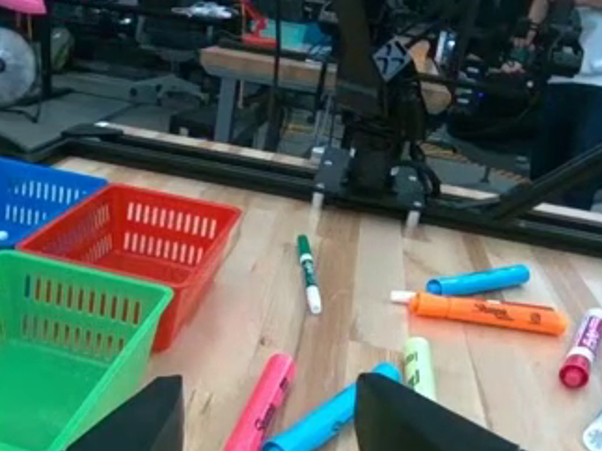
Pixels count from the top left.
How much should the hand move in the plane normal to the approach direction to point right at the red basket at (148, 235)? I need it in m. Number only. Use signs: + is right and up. (-0.071, -0.065)
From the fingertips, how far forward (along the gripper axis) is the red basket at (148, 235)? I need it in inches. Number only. 15.4
